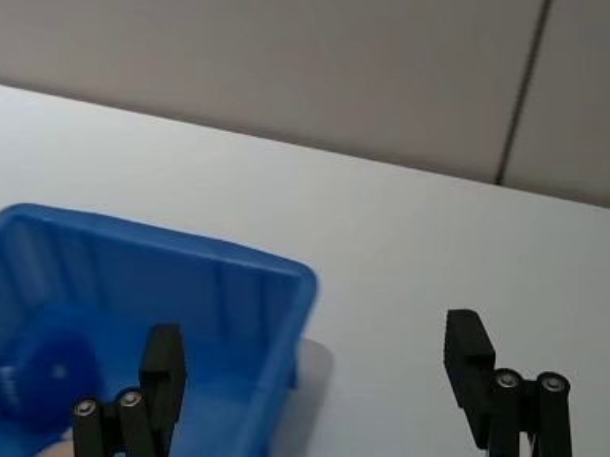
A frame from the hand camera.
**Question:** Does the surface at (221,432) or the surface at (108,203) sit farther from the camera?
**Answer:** The surface at (108,203).

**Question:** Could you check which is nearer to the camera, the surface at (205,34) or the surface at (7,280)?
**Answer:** The surface at (7,280).

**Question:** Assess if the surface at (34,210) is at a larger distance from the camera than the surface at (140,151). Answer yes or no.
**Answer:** No.

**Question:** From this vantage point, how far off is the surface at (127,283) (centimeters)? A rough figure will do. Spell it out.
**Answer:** Thirty-five centimetres.

